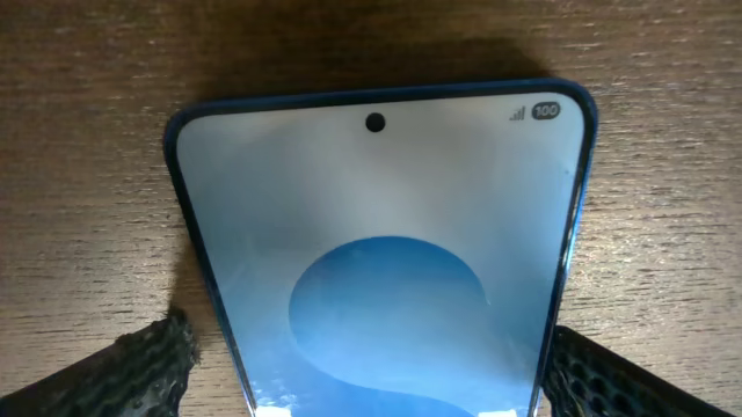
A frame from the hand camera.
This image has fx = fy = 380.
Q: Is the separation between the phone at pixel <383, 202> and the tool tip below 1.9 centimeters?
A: no
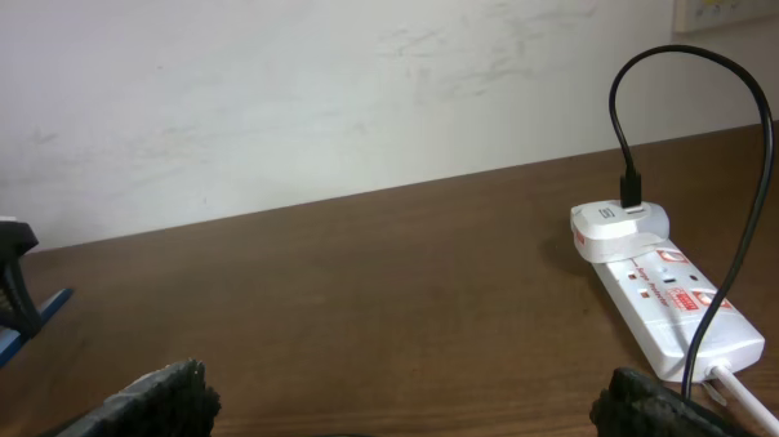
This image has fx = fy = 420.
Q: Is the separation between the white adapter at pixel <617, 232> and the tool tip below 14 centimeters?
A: no
